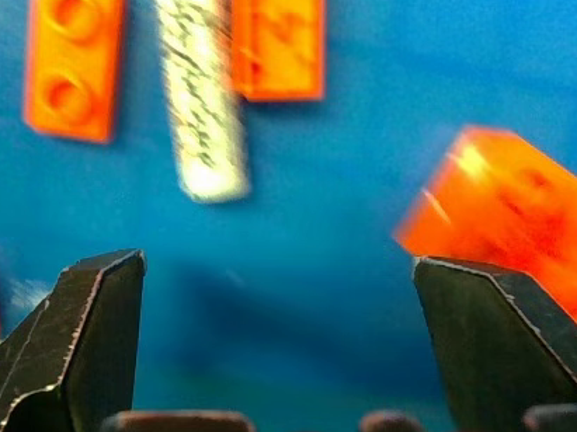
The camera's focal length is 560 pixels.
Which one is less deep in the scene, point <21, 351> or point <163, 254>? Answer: point <21, 351>
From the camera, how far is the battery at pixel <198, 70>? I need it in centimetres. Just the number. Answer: 11.2
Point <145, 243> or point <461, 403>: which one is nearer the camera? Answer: point <461, 403>
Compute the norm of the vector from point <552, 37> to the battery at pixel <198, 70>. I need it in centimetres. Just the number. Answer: 8.2
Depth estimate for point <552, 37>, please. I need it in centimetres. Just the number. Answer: 13.4
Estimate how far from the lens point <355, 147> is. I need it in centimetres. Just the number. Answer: 13.1
